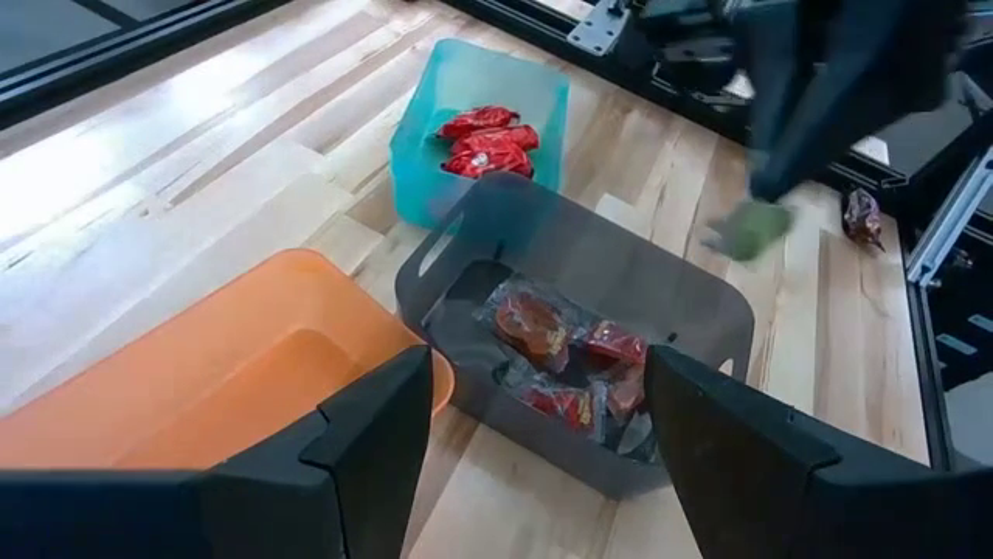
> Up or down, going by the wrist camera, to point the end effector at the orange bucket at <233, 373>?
Down
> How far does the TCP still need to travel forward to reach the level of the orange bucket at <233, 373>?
167 mm
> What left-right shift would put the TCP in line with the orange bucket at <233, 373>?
Left by 171 mm
